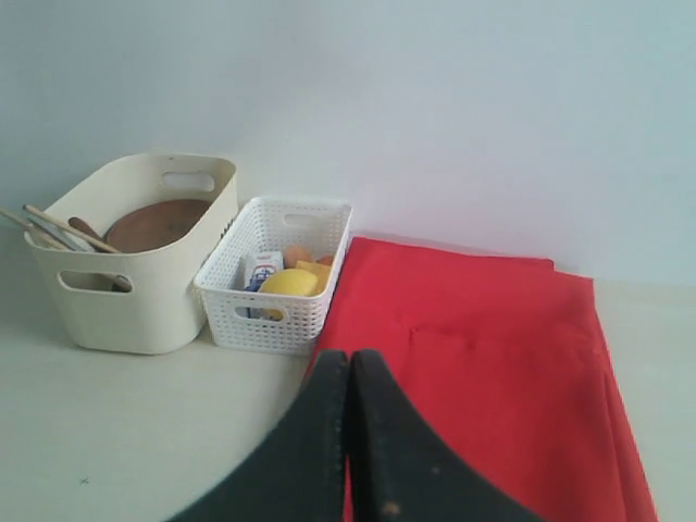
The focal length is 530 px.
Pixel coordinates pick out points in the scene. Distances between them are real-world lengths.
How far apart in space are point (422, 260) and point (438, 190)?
91 mm

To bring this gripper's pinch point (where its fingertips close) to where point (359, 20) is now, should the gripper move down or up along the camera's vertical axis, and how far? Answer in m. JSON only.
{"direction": "up", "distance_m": 0.271}

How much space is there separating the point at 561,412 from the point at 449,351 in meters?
0.125

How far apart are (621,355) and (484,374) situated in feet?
0.534

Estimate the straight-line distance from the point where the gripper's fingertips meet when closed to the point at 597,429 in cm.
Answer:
45.0

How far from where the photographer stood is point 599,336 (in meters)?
0.596

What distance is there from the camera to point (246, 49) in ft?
2.043

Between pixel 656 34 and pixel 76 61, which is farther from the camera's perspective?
pixel 76 61

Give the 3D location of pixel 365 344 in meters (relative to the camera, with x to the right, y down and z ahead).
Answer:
(0.021, 0.112, 0.571)

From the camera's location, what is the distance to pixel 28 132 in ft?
2.431

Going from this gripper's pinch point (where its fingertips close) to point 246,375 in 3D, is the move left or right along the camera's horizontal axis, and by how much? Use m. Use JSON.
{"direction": "left", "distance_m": 0.108}

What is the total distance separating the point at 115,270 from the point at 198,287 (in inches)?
3.22

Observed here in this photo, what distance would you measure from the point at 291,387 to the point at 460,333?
0.651 ft

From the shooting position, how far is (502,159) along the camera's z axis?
64.3 cm

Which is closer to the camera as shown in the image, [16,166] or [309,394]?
[309,394]

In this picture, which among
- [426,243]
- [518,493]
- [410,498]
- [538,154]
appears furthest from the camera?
[426,243]

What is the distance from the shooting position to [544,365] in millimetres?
560

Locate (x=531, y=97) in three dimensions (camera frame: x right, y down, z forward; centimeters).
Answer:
(20.5, -15.7, 59.7)

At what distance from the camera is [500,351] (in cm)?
58.4

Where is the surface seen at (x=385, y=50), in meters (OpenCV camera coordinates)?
(0.044, -0.209, 0.596)

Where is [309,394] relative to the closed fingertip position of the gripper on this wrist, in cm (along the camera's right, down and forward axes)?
(-0.8, -0.6, -2.6)

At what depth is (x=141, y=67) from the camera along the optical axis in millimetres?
659

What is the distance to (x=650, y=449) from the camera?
49.1 cm

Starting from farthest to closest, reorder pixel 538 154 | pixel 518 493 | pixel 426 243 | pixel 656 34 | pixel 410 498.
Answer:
1. pixel 426 243
2. pixel 538 154
3. pixel 656 34
4. pixel 518 493
5. pixel 410 498

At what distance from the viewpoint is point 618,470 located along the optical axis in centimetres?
45.3

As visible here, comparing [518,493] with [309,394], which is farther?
[518,493]

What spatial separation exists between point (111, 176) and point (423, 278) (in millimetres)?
416
